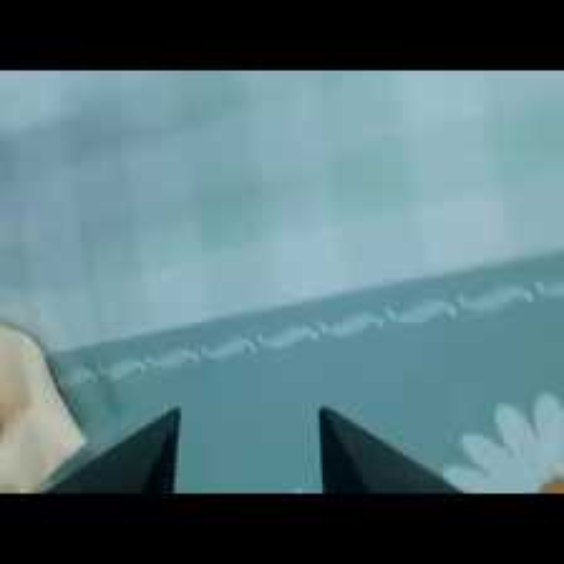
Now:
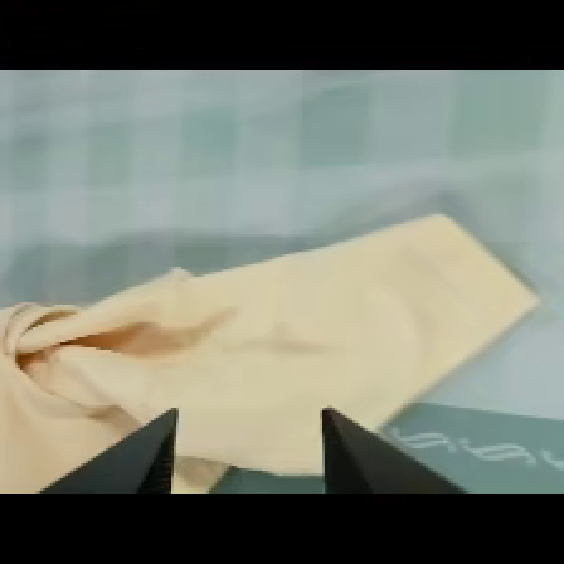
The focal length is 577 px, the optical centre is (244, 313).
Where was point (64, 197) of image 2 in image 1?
out of view
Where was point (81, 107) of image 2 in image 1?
out of view
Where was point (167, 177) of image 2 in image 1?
out of view
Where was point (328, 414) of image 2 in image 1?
on the gripper
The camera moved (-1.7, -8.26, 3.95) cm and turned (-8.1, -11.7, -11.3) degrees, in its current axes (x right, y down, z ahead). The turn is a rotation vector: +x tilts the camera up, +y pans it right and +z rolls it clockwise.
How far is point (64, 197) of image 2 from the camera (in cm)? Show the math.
Same point in image 1: out of view, so can't triangulate
Estimated depth ≈ 40.1 cm
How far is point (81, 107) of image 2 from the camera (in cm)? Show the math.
Same point in image 1: out of view, so can't triangulate
Estimated depth ≈ 38.3 cm
